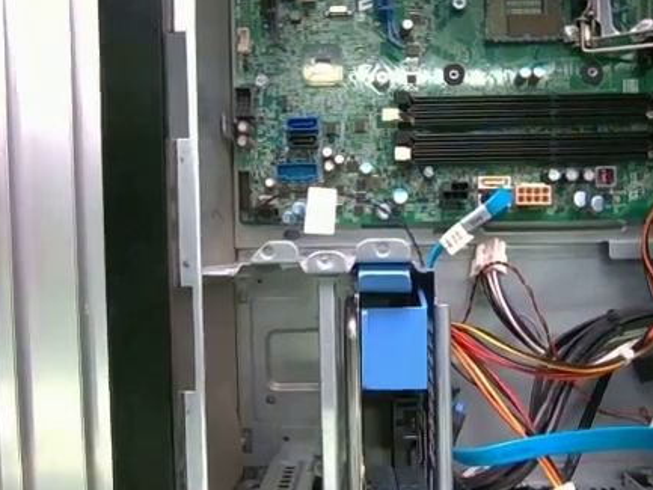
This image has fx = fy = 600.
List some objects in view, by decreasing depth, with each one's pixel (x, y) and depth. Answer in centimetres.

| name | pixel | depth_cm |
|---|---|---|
| white power connector | [493, 251] | 32.9 |
| blue flat cable | [499, 201] | 28.0 |
| blue plastic drive caddy | [395, 326] | 19.0 |

